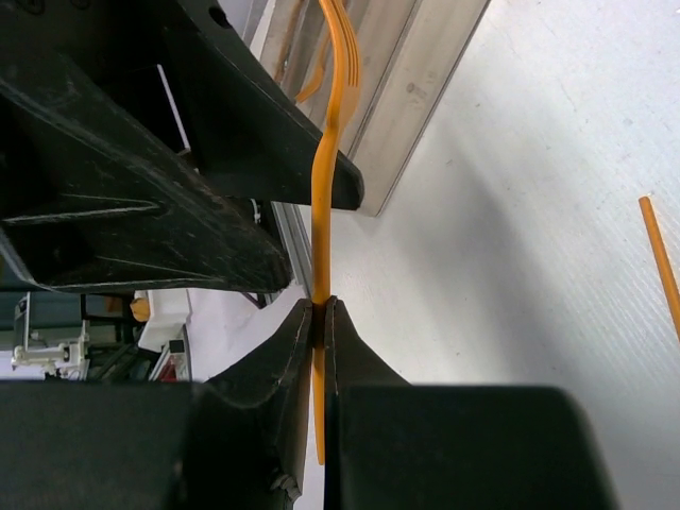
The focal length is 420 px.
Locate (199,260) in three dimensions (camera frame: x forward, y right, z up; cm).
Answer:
(11.5, -3.9, 0.0)

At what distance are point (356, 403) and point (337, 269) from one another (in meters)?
0.407

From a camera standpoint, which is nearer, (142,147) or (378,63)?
(142,147)

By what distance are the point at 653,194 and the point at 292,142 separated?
0.614ft

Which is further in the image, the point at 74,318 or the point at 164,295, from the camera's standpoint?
the point at 74,318

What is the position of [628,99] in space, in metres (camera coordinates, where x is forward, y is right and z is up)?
(0.219, 0.154, 0.086)

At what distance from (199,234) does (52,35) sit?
0.263 feet

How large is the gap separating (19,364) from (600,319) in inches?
115.29

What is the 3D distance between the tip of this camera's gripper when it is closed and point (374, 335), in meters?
0.246

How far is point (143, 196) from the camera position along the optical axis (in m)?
0.109

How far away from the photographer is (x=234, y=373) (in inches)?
3.21

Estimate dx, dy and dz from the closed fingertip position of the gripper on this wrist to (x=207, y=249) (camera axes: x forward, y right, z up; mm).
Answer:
(-38, -29, 20)

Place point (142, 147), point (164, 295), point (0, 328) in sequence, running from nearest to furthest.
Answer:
point (142, 147)
point (164, 295)
point (0, 328)

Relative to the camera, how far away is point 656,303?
206 millimetres

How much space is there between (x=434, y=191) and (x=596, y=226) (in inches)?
5.01

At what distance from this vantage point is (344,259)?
1.409 ft

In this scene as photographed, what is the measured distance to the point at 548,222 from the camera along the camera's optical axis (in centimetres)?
25.4

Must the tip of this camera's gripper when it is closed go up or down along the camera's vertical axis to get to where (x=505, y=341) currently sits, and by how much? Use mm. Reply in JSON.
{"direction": "down", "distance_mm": 37}

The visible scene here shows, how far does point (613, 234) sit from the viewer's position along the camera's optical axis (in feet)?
0.733

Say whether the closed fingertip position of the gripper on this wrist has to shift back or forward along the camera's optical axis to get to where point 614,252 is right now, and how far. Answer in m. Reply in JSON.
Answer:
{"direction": "forward", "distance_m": 0.073}

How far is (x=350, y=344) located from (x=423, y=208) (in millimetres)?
259

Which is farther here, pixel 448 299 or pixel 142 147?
pixel 448 299

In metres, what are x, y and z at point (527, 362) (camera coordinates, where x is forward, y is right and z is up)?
(0.261, 0.118, -0.064)

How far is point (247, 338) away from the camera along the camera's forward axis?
626 millimetres

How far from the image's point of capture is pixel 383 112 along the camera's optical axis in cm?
38.6

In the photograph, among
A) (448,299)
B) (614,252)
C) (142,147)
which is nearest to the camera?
(142,147)

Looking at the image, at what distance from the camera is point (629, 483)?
0.213m
